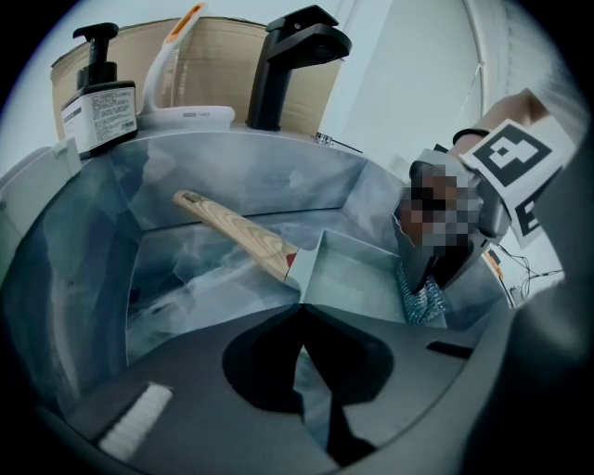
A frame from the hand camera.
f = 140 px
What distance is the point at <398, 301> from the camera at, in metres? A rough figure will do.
0.18
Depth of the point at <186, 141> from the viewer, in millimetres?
112
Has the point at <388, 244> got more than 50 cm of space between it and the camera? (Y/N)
N
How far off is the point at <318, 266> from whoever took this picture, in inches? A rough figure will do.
8
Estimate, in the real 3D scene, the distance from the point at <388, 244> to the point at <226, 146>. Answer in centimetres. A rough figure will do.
32
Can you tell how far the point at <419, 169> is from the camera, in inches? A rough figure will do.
5
